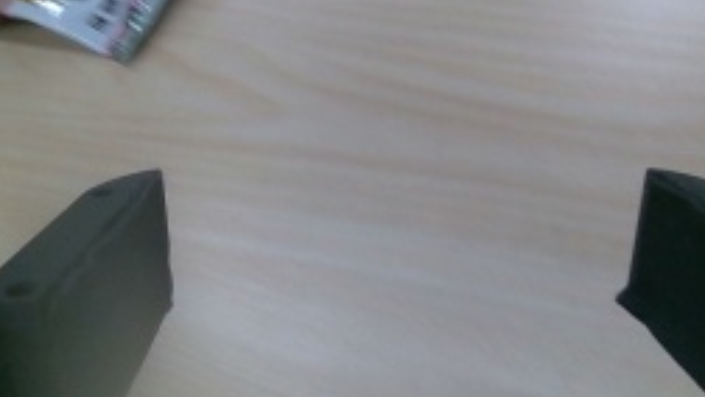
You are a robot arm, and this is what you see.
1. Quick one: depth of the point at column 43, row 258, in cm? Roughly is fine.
approx. 7 cm
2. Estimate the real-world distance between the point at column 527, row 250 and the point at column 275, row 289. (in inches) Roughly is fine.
approx. 3 in
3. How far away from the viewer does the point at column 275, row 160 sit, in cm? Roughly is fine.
approx. 20 cm
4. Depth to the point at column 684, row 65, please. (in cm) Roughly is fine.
approx. 20 cm
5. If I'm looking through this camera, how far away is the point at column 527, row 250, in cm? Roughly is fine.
approx. 17 cm
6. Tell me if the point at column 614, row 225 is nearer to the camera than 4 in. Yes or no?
no
